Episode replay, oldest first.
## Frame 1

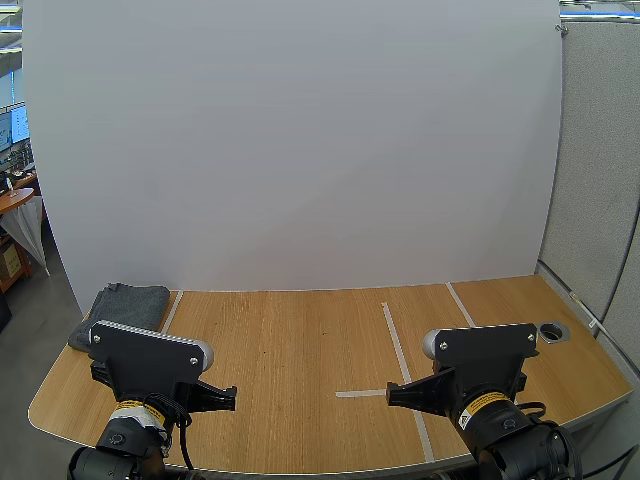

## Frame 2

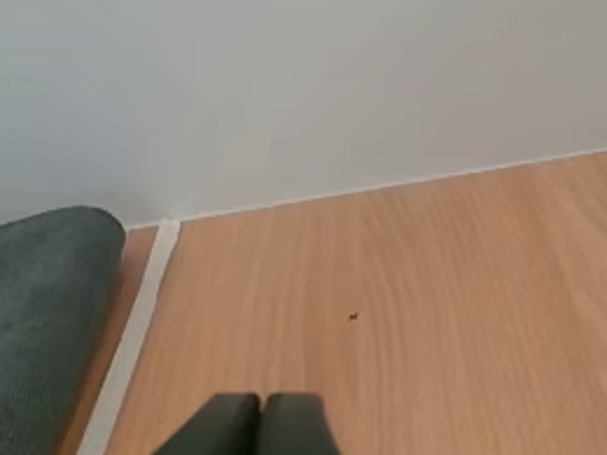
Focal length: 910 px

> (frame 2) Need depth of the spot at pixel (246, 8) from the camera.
448mm
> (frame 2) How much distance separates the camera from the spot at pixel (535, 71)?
455mm
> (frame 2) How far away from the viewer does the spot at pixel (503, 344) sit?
358mm
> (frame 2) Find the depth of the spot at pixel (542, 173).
468mm
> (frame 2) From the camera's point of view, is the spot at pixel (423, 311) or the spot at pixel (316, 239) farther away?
the spot at pixel (316, 239)
